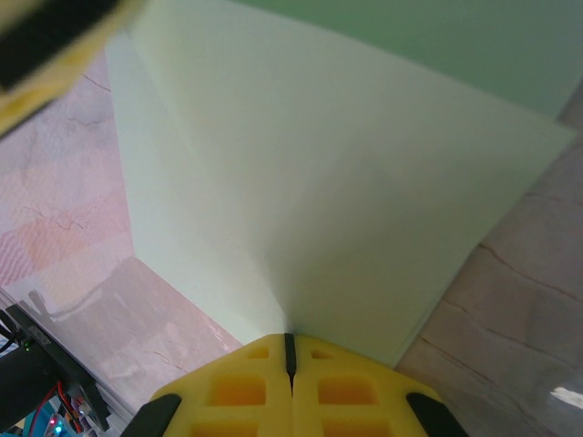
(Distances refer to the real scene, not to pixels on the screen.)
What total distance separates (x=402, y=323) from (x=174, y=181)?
6.7 centimetres

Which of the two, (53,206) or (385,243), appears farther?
(53,206)

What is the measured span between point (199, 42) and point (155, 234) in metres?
0.067

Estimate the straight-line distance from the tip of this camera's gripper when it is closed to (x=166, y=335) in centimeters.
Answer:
8.0

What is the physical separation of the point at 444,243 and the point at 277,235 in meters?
0.036

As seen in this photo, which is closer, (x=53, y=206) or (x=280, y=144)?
(x=280, y=144)

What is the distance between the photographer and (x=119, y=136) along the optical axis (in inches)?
4.10

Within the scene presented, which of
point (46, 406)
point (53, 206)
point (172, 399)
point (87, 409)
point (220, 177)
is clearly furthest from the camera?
point (46, 406)

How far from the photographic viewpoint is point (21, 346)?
35.8 cm

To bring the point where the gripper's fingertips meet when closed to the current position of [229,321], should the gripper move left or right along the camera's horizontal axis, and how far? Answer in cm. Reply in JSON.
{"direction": "left", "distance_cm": 2.0}

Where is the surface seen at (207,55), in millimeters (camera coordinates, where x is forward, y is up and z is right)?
(70, 33, -16)

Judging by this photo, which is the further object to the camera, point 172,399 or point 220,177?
point 220,177

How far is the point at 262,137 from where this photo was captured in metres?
0.071

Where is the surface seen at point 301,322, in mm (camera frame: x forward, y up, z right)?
(88, -25, 4)

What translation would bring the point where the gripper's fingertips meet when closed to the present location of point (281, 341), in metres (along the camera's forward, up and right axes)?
(-0.009, 0.006, -0.003)

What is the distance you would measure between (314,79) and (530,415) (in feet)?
0.220

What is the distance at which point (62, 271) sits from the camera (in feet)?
0.699

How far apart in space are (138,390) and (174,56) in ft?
0.701

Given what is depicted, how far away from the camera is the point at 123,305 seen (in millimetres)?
168

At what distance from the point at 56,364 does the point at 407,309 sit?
383 millimetres

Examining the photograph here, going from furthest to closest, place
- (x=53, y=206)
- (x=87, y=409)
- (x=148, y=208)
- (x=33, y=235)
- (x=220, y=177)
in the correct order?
(x=87, y=409), (x=33, y=235), (x=53, y=206), (x=148, y=208), (x=220, y=177)

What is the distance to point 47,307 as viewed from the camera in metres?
0.292

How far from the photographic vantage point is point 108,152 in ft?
0.370

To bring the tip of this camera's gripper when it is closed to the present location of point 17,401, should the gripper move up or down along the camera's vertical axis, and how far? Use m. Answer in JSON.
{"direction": "down", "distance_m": 0.133}

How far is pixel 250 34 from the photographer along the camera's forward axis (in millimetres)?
62

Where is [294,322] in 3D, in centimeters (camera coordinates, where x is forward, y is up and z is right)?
(9.0, -2.6, 0.2)

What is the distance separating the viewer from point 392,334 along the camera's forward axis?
7.2 centimetres
